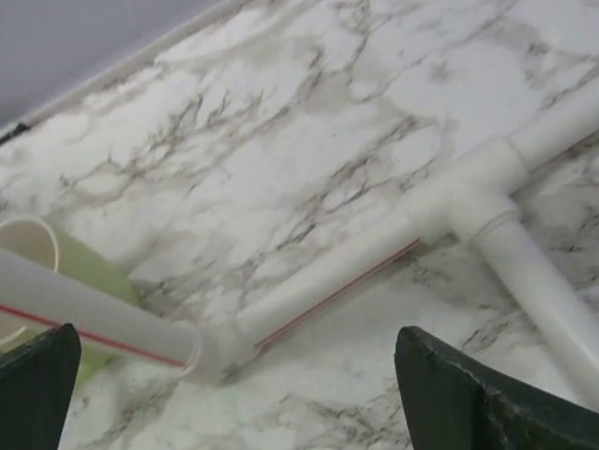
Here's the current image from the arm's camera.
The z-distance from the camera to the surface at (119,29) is 0.504 meters.
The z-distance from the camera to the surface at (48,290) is 0.207 meters.
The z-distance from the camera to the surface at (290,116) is 0.417 meters.
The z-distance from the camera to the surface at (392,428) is 0.300 meters.
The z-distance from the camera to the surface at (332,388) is 0.321 meters.
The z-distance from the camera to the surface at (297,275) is 0.331 meters.
